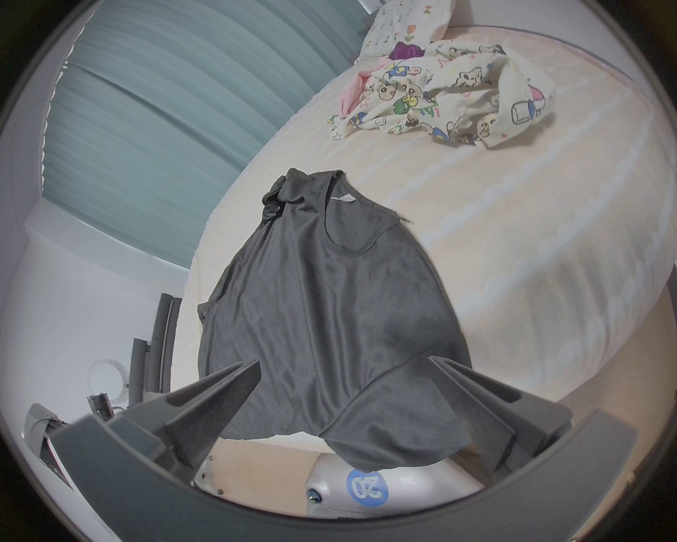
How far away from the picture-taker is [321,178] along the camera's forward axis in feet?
1.03

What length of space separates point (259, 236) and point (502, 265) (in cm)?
43.3

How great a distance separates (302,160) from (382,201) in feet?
1.16

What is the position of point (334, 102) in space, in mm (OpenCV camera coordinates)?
(-13, -643, 541)

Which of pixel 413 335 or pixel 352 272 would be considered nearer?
pixel 413 335

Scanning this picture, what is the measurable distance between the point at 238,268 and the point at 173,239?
2.26m

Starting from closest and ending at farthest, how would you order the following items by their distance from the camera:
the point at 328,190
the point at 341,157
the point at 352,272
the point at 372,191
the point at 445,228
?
the point at 445,228 < the point at 352,272 < the point at 372,191 < the point at 328,190 < the point at 341,157

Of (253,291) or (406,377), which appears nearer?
(406,377)

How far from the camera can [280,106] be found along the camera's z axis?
1.07 metres

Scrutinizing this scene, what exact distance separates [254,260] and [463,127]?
433 mm

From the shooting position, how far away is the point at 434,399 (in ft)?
0.39

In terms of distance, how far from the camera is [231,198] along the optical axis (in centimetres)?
92.6

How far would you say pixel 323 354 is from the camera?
0.19m

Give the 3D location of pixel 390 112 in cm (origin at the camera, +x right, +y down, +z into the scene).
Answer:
(9.1, -27.4, 24.7)

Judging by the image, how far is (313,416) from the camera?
0.552ft

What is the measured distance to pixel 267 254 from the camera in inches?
14.14

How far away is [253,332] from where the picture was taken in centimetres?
29.6

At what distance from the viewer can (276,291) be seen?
0.971 ft

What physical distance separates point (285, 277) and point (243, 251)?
0.698ft

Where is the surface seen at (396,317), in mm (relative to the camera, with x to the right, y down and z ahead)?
(54, 42, 161)

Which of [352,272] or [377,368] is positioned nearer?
[377,368]

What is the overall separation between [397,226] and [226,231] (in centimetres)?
74.4

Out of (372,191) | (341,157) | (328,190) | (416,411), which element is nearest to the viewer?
(416,411)
